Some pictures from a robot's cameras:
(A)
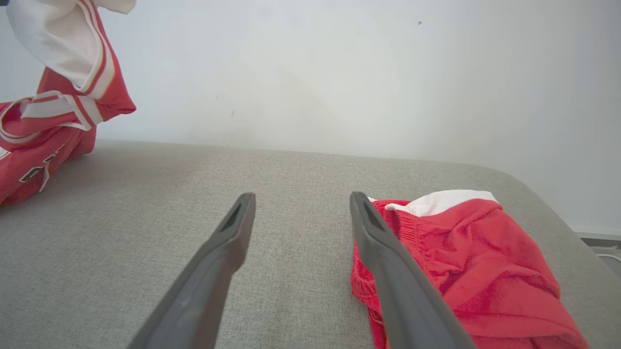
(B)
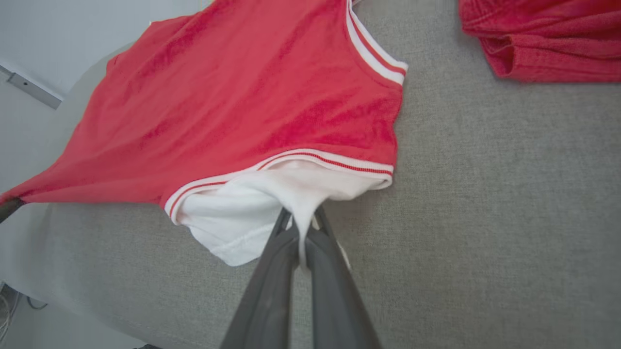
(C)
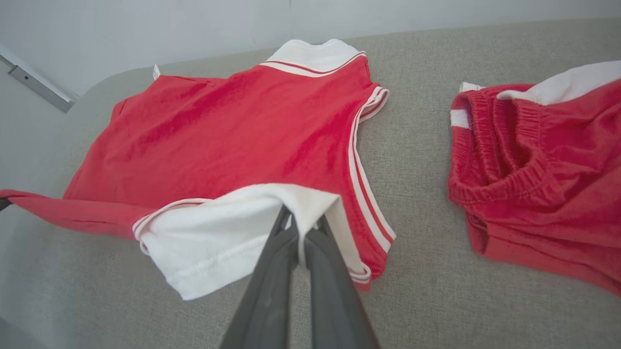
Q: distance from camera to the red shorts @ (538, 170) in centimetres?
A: 13.3
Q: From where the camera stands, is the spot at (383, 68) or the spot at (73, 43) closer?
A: spot at (383, 68)
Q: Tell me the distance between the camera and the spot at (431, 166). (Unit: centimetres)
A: 19.8
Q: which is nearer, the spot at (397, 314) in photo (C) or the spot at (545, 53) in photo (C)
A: spot at (397, 314) in photo (C)
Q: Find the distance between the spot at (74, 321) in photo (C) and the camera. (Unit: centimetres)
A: 24.3
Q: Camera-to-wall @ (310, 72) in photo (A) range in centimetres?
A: 48.8
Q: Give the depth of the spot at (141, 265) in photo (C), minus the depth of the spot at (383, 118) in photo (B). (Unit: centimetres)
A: 7.9
